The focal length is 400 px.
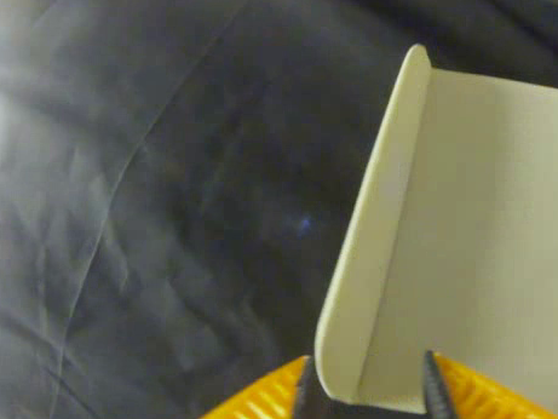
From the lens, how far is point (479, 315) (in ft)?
0.512

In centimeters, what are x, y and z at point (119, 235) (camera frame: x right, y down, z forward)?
(-21.0, 3.8, 48.8)

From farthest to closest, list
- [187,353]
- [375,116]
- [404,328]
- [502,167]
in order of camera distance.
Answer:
[375,116] > [187,353] > [502,167] > [404,328]

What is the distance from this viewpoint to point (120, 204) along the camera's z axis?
0.496 meters

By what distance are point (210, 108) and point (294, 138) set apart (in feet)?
0.419

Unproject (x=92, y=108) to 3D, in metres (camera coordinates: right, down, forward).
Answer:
(-0.283, -0.164, 0.525)

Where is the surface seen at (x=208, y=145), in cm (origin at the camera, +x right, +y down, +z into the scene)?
(-9.5, -9.4, 51.3)

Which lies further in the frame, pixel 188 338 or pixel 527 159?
pixel 188 338

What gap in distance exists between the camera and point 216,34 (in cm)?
55.4

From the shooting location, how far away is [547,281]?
155mm

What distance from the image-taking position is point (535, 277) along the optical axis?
15.8cm

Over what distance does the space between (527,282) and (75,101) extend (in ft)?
2.006

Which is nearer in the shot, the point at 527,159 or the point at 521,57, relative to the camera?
the point at 527,159

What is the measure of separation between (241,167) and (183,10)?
33.4 centimetres

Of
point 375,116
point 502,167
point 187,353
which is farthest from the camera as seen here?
point 375,116

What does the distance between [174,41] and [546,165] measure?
553 millimetres

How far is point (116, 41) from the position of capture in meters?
0.550

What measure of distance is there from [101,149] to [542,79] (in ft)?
2.513

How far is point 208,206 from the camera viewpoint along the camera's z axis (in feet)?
1.623

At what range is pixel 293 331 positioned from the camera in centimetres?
46.0

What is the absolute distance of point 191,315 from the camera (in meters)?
0.468

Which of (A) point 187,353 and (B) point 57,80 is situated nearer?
(A) point 187,353

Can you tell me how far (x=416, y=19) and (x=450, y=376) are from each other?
2.226ft
